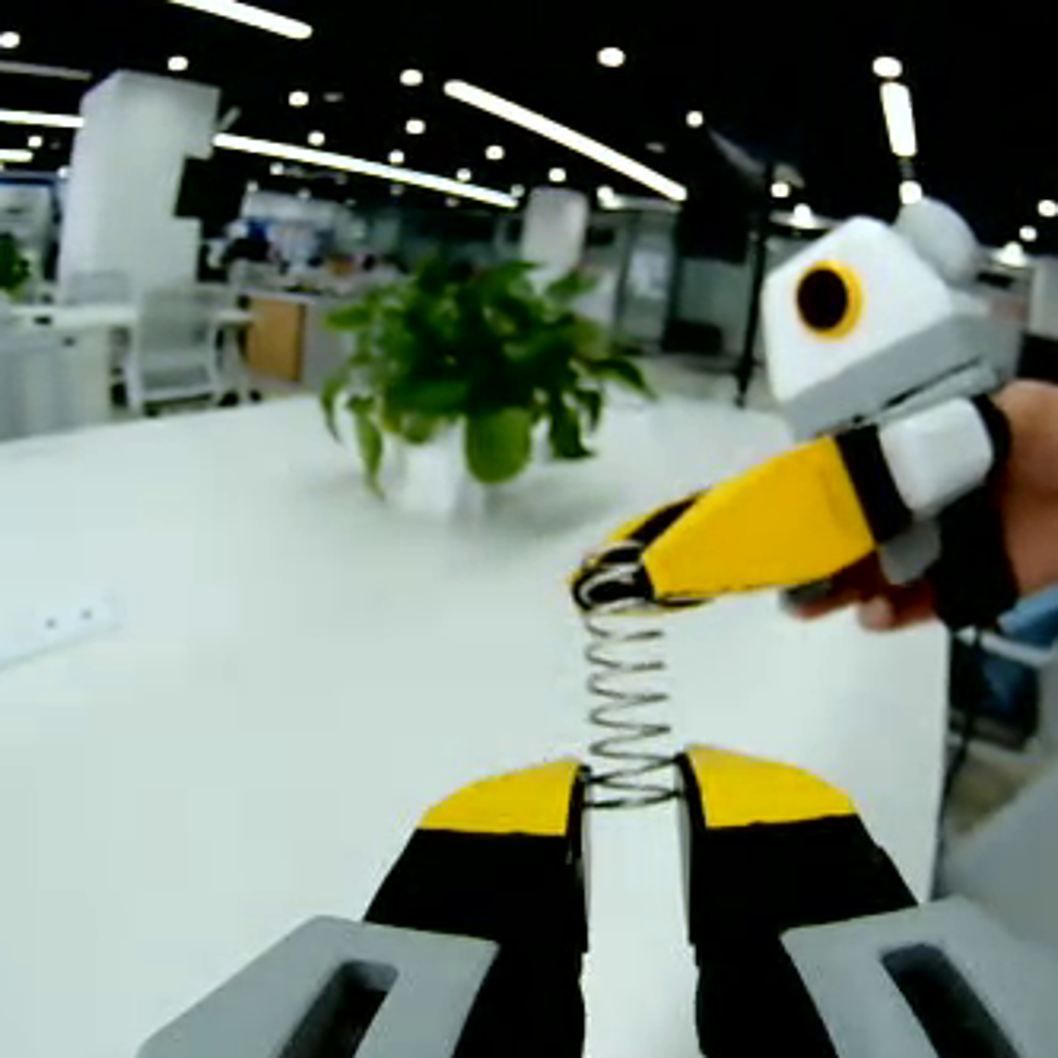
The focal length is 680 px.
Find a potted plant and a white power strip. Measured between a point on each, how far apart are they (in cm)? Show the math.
Potted plant: at (478, 360), depth ~ 68.2 cm
White power strip: at (61, 624), depth ~ 37.8 cm
Difference in the image plane ~ 36.8 cm
Depth difference = 68.2 - 37.8 = 30.4 cm
Straight-line distance = sqrt(difference in the image plane**2 + depth difference**2) = sqrt(36.8**2 + 30.4**2) = 47.7 cm
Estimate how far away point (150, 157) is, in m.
4.041
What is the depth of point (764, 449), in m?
1.389
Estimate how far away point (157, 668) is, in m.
0.373
